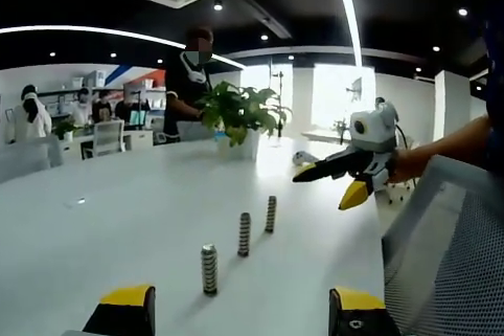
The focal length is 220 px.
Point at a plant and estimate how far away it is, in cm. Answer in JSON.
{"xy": [234, 110], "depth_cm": 82.1}
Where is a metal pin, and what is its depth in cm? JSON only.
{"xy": [271, 199], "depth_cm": 32.2}
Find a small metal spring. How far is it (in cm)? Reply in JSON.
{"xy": [208, 252], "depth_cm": 19.3}
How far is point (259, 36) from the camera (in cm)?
406.5
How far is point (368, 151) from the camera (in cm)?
32.9
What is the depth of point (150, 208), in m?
0.41
